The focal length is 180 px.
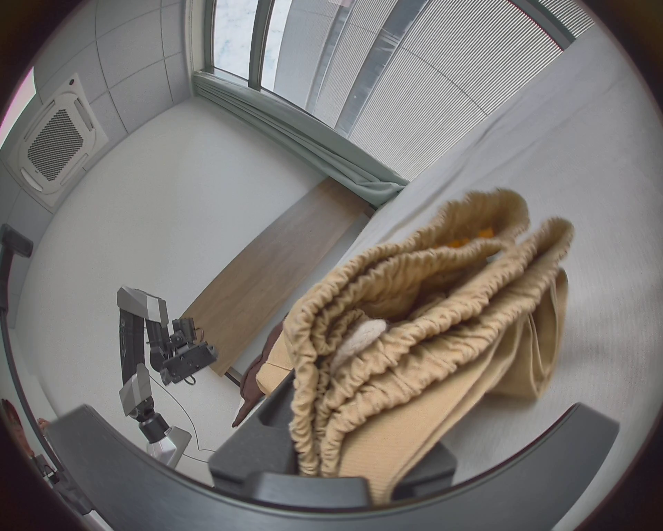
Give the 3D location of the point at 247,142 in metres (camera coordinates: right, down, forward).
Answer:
(-0.697, -1.033, 1.229)

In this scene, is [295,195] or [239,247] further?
[295,195]

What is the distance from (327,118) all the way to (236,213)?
0.892 metres

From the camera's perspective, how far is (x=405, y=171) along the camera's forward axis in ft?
3.385

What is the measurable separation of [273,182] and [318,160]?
1.177 ft

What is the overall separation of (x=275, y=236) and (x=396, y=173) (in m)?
0.868

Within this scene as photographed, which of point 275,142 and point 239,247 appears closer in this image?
point 239,247

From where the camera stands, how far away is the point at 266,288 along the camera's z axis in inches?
37.76

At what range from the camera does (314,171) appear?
4.306 feet

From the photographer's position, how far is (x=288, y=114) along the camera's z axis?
102.3 centimetres

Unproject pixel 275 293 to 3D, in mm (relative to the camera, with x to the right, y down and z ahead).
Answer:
(-312, 152, 965)

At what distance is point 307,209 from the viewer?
1171mm

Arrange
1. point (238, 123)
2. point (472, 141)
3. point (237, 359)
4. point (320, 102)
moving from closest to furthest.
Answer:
point (472, 141) < point (237, 359) < point (320, 102) < point (238, 123)

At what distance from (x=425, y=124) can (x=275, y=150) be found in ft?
3.667

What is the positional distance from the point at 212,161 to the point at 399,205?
4.515 ft

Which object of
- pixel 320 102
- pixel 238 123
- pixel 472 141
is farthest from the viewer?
pixel 238 123

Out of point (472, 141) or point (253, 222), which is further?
point (253, 222)

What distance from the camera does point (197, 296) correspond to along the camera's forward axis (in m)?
0.869

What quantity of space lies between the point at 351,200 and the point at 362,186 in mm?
176

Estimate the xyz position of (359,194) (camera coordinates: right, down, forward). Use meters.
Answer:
(0.195, -0.495, 1.186)

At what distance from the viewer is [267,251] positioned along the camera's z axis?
3.351 feet

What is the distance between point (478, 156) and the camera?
0.298 meters

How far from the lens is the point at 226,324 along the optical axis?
847mm
